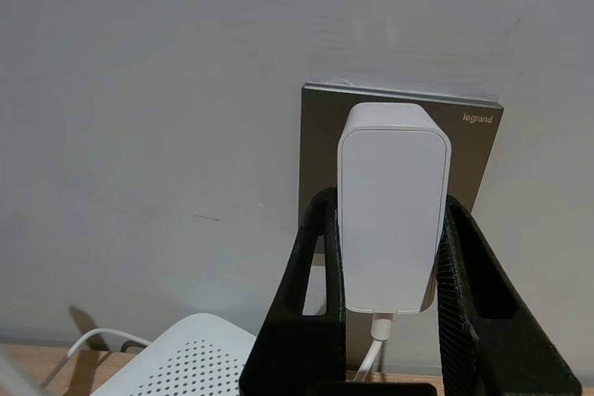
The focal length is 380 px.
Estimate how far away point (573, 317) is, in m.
0.257
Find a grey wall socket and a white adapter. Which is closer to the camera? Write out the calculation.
Grey wall socket: at (482, 154), depth: about 18.0 cm
White adapter: at (393, 207), depth: about 10.5 cm
Comparison: 10.5 < 18.0
Closer: white adapter
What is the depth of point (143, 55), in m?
0.162
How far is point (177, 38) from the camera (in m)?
0.159
